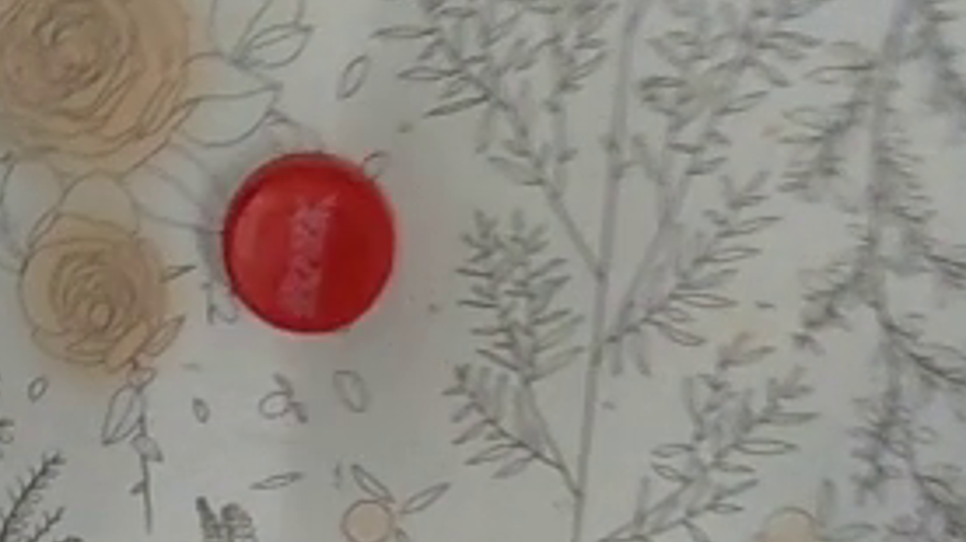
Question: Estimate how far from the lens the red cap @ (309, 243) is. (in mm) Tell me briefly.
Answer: About 229 mm.

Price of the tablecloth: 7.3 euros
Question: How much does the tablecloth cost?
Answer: The tablecloth costs 7.3 euros.

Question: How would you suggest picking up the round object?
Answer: Grip it by opposite sides of its rim.

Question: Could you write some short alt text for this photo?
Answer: A round red cap on a pale floral-patterned surface.

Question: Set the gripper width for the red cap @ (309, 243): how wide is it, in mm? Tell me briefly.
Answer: 29 mm wide.

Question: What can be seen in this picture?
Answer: A round, shiny red cap-like object sits on a pale surface decorated with grey leafy sprigs and peach-orange flowers.

